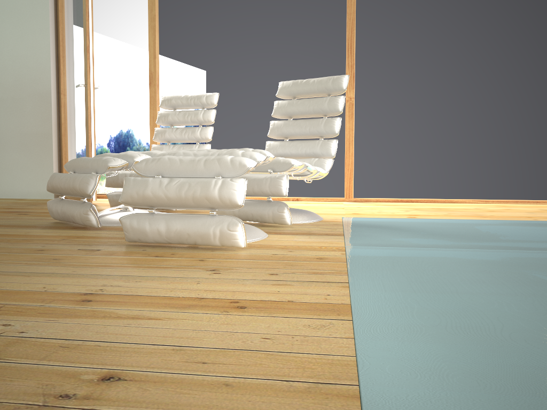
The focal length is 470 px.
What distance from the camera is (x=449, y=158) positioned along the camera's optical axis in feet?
14.0

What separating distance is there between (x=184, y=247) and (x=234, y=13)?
307cm

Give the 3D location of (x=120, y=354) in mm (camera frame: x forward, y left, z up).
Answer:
(906, 293, -314)

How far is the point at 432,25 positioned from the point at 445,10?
0.53 ft

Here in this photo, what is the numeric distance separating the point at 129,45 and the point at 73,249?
24.6 meters

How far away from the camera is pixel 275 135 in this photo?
3403mm

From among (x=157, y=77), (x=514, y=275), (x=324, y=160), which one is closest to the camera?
(x=514, y=275)

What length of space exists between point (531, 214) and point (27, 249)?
3.19 metres

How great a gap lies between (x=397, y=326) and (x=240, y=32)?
3.88 meters

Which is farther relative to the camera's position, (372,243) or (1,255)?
(372,243)

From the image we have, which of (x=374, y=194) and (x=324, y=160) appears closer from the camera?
(x=324, y=160)

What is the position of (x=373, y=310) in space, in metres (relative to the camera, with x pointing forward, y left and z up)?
(1.17, -0.25, -0.30)

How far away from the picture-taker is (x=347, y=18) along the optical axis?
4.29 meters

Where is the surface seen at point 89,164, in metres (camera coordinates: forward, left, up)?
(2.72, 1.06, 0.15)

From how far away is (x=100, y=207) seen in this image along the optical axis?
377 cm

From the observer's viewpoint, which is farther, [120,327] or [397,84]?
[397,84]

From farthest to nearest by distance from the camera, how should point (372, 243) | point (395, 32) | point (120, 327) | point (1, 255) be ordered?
point (395, 32) > point (372, 243) > point (1, 255) > point (120, 327)

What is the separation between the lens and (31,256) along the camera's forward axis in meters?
1.84

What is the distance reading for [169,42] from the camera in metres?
4.54

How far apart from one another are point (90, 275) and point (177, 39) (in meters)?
3.48

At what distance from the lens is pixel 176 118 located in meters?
4.11

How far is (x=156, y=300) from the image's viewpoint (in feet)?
4.14

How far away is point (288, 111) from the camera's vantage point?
3.37m
